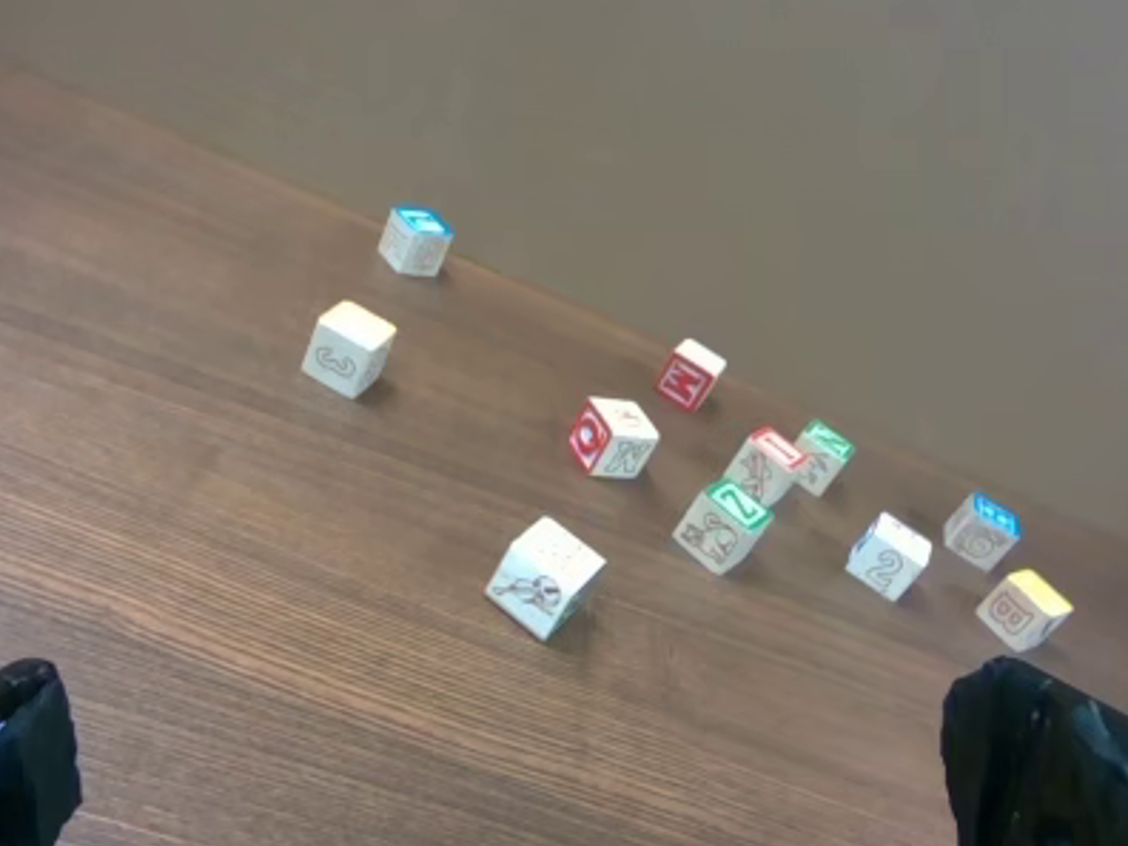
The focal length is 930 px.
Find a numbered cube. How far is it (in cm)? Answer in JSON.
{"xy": [545, 576], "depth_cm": 34.4}
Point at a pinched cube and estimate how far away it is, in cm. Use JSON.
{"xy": [616, 434], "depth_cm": 45.1}
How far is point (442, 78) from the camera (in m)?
0.567
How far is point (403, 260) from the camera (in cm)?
55.9
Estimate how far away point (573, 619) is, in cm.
37.0
